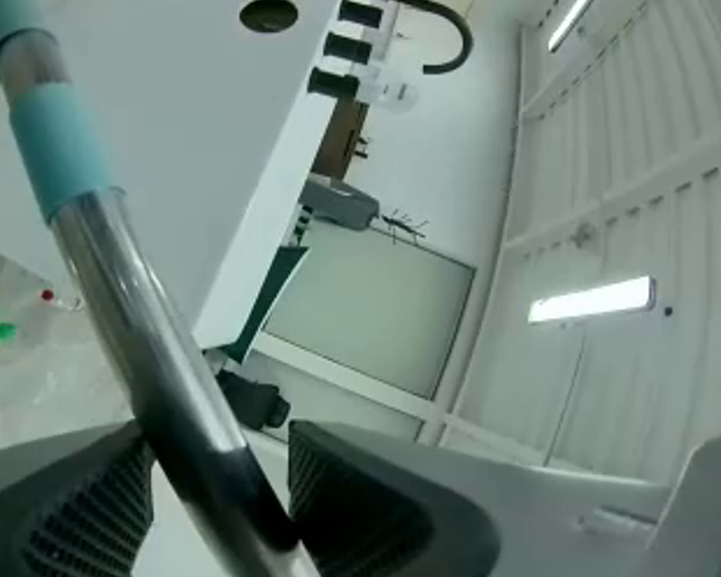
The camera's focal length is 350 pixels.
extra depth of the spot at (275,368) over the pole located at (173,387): 3.6 m
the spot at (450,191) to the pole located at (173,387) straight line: 4.6 m
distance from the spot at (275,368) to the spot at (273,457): 1.0 m
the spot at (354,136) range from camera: 3.8 m
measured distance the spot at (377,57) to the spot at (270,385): 4.2 m
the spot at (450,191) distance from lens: 4.4 m
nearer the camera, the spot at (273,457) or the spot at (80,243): the spot at (80,243)
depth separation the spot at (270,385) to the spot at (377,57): 0.7 m
